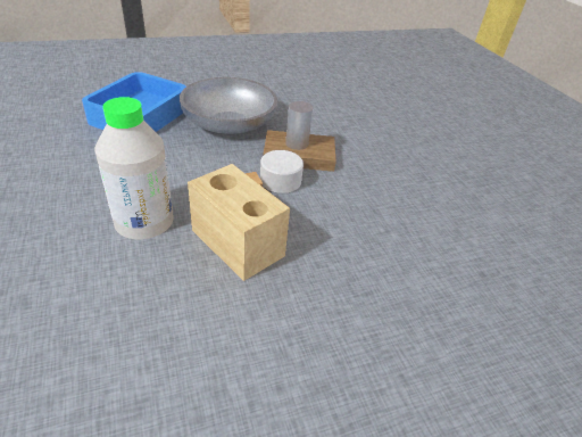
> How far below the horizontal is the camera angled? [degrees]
41
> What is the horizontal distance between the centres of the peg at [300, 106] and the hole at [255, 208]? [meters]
0.189
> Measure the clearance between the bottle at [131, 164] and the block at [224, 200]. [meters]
0.023
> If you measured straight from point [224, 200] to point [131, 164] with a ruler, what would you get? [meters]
0.083
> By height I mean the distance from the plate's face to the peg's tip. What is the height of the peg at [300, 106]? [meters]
0.051
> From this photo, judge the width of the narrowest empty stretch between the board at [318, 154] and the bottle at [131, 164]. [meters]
0.132
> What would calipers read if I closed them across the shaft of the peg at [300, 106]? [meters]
0.029
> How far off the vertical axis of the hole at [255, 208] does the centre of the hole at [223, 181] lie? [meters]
0.047
